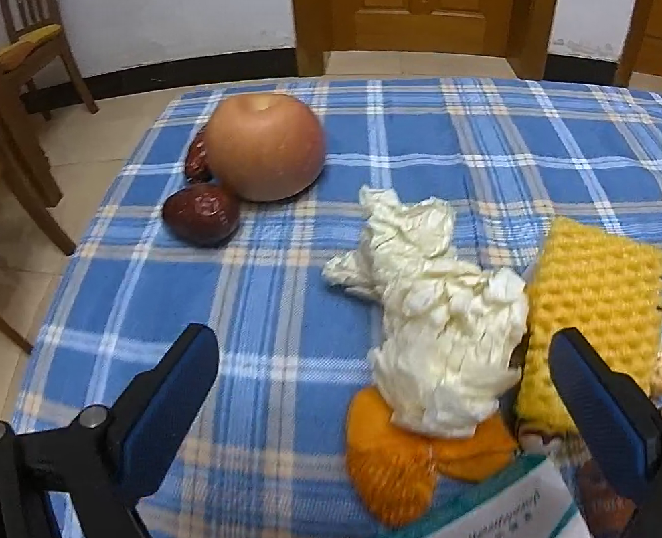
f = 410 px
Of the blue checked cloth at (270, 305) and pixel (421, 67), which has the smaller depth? The blue checked cloth at (270, 305)
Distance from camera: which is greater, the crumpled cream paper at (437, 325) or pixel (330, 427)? Pixel (330, 427)
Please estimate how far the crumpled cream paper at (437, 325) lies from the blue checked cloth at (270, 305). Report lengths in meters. Roughly 0.101 meters
